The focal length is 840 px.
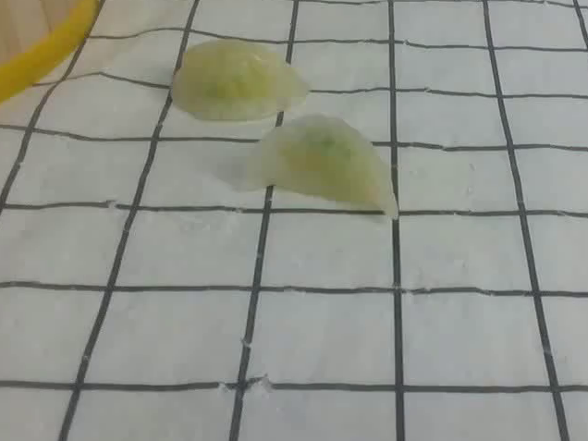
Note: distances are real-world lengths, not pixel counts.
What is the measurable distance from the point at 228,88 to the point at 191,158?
35mm

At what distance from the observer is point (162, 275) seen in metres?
0.295

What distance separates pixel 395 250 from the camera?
0.297 meters

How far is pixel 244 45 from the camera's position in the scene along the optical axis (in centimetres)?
35.6

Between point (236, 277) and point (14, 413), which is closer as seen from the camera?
point (14, 413)

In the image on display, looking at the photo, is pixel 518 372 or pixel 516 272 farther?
pixel 516 272

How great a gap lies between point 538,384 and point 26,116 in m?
0.234

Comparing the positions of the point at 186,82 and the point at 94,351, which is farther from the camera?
the point at 186,82

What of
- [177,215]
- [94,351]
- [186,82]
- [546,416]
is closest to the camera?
[546,416]

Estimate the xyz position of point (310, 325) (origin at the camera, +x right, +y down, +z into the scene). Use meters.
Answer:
(0.005, 0.034, 0.274)

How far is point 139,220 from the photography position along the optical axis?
316 millimetres

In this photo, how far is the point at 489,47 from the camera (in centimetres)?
39.1

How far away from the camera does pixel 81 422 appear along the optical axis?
0.254 meters

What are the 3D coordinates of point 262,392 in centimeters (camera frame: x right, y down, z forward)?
(-0.9, 5.2, 25.7)

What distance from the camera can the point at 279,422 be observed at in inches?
9.79

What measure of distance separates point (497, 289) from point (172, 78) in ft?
0.597

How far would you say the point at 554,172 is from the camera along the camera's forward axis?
323 millimetres

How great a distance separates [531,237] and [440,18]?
6.15 inches

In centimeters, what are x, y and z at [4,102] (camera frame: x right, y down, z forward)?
(-12.1, -5.0, 37.3)

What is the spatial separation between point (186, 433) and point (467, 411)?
0.082m

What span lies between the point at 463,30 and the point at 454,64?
31 mm

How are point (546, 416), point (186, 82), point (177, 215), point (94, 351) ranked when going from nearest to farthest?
1. point (546, 416)
2. point (94, 351)
3. point (177, 215)
4. point (186, 82)

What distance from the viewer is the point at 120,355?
271mm
